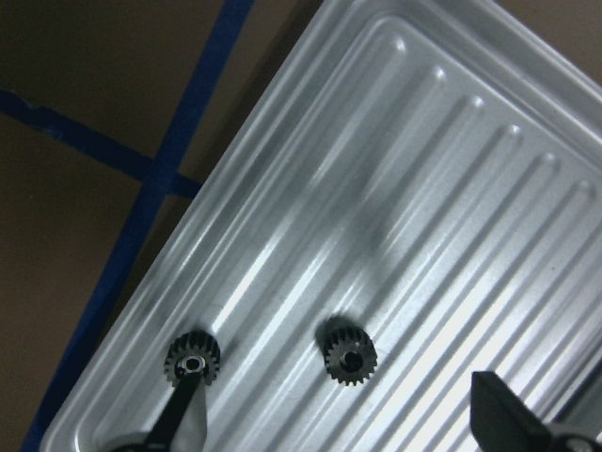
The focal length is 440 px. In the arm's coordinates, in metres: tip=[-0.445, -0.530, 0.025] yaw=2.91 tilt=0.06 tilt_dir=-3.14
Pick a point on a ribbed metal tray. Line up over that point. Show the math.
Ribbed metal tray: pixel (406, 187)
Going straight down, the gripper lands at: (330, 366)
Error right in the image ≈ 0.034 m
Error up in the image ≈ 0.071 m
Image right, in the arm's axes = (cos(yaw), sin(yaw)) = (cos(2.91), sin(2.91)) = (-0.973, 0.230)
Image up, in the arm's axes = (-sin(yaw), cos(yaw)) = (-0.230, -0.973)
Move = error right × image right + error up × image up = 0.034 × (-0.973, 0.230) + 0.071 × (-0.230, -0.973) = (-0.049, -0.061) m
Target = tip + move = (-0.445, -0.530) + (-0.049, -0.061) = (-0.494, -0.591) m
Length of the move = √((-0.049)² + (-0.061)²) = 0.078 m
Lined up to begin with (within 0.02 m)? 0.078 ≥ 0.02, so no
